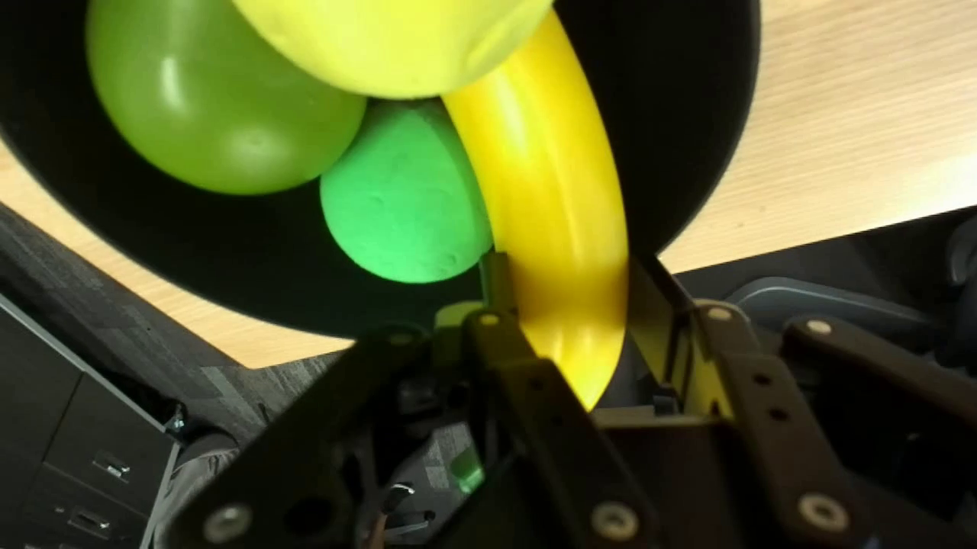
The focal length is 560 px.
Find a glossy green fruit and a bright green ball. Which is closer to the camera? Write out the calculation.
Glossy green fruit: at (235, 123), depth ≈ 13.0 cm
Bright green ball: at (401, 197), depth ≈ 15.9 cm
Compare the depths: 13.0 < 15.9
Closer: glossy green fruit
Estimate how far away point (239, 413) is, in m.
2.337
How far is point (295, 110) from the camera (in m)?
0.134
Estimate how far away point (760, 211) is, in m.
0.247
